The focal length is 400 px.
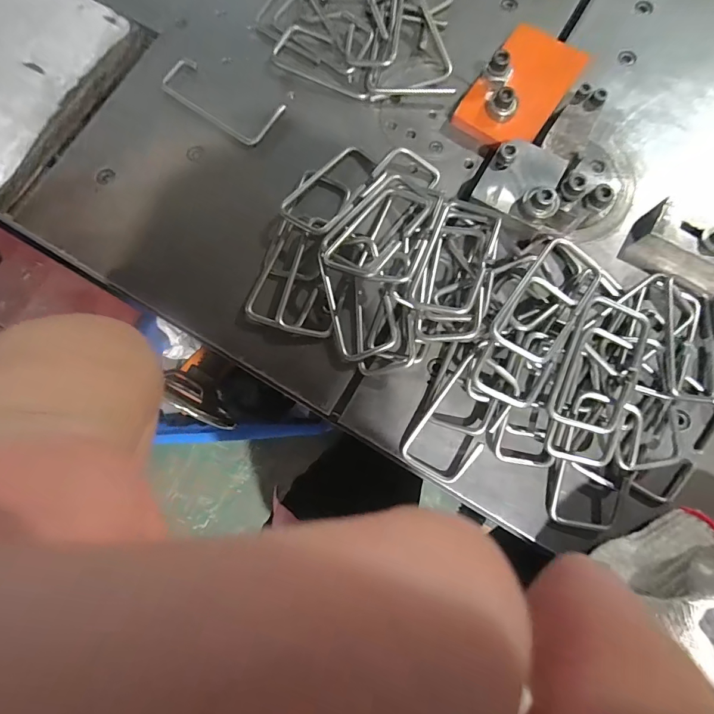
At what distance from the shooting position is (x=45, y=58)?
1.342ft

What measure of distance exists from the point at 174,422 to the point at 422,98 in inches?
36.16

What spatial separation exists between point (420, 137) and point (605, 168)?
17.6 cm

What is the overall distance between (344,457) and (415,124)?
450 millimetres

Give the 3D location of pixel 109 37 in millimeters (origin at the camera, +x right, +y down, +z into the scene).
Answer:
(-254, -329, 411)

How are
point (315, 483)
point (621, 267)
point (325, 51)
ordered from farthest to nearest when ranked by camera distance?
point (315, 483) > point (325, 51) > point (621, 267)

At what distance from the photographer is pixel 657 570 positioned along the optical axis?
28.1 cm

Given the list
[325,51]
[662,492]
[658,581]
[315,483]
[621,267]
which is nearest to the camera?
[658,581]

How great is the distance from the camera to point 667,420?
1.041ft

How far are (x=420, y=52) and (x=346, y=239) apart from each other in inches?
8.89

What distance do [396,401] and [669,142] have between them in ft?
1.200

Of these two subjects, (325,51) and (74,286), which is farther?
(74,286)

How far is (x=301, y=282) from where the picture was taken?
356 mm

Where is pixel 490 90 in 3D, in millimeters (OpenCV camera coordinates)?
(124, -249, 373)

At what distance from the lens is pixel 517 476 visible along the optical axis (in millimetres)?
325

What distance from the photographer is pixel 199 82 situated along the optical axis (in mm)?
393

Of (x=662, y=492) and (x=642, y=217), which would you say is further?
(x=642, y=217)

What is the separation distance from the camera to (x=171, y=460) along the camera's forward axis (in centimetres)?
116.5

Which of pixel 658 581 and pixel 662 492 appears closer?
pixel 658 581

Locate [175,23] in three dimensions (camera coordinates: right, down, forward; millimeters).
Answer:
(-188, -346, 415)

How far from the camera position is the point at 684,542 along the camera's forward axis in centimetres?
28.2

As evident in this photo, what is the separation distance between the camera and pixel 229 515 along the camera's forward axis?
1123mm

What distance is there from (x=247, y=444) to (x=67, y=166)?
907 millimetres
